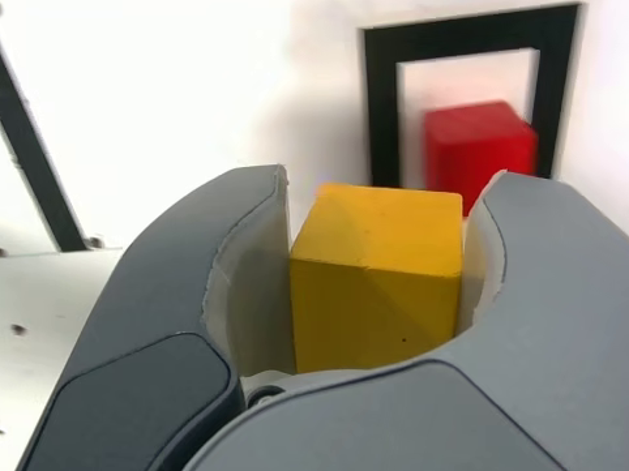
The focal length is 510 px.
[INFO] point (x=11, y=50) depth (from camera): 23.3 centimetres.
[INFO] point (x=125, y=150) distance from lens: 26.4 centimetres.
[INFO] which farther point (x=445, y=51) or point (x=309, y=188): Point (x=309, y=188).
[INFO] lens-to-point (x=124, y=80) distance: 24.2 centimetres.
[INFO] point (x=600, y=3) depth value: 22.3 centimetres.
